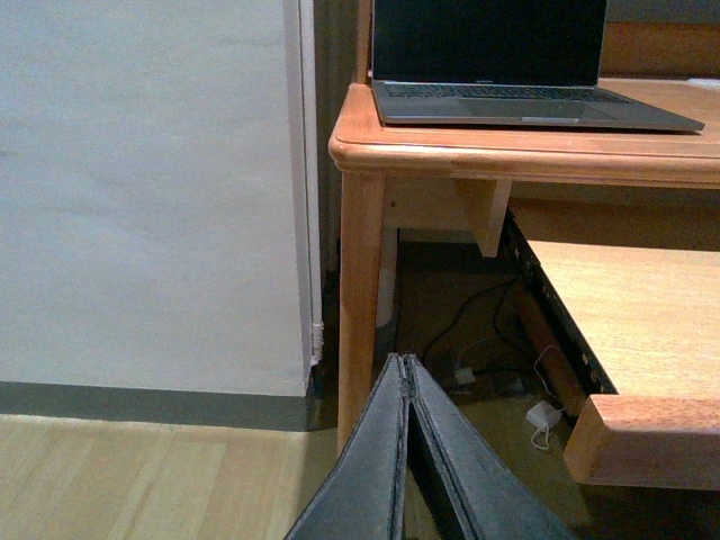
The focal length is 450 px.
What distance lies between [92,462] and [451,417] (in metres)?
1.086

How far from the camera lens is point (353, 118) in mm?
423

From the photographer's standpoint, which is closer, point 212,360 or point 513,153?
point 513,153

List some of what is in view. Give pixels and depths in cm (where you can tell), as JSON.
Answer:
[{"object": "open laptop", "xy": [495, 56]}, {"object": "white adapter", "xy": [543, 416], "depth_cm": 105.6}]

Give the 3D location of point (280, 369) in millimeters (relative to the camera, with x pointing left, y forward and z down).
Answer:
(157, 902, 188)

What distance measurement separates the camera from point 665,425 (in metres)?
0.200

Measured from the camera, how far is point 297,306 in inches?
32.32

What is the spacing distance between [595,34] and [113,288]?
84.4 centimetres

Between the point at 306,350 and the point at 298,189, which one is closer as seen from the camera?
the point at 298,189

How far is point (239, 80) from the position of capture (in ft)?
2.034

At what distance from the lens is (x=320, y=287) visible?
0.932m

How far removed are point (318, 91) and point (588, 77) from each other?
0.418 m

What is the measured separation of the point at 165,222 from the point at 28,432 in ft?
2.141

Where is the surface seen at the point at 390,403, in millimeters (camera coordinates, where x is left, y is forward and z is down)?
(-6, 80, 23)

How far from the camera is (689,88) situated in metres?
0.656

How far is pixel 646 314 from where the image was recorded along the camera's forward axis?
0.304 meters

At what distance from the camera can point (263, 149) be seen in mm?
671

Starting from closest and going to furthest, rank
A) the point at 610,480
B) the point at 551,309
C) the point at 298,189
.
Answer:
the point at 610,480 → the point at 551,309 → the point at 298,189
